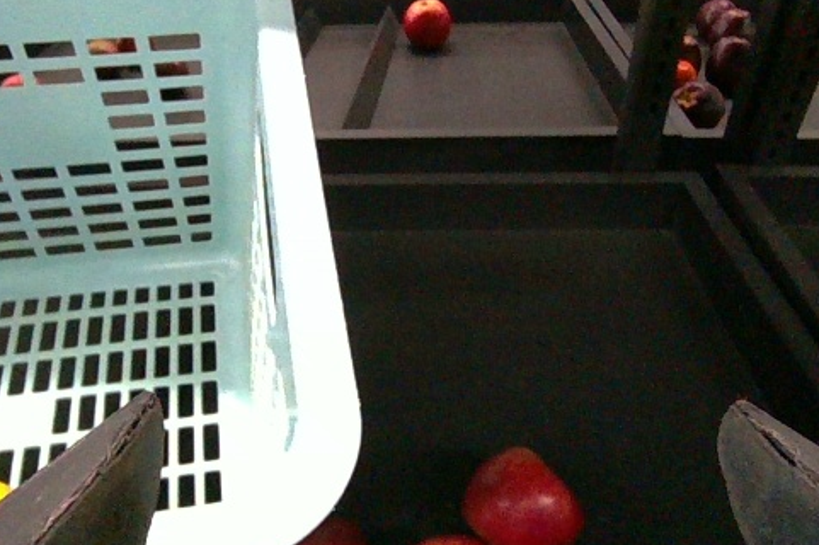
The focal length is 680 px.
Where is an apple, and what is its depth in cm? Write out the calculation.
Location: (521, 501)
Opposite edges: (486, 542), (556, 476)
Size in pixels = √((556 − 486)² + (542 − 476)²) = 96 px
Physical size ≈ 6.4 cm
Depth = focal length × physical size / size in pixels = 680 × 6.4 / 96 = 45.3 cm
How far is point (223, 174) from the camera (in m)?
0.40
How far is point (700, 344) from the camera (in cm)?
67.4
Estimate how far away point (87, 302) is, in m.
0.42
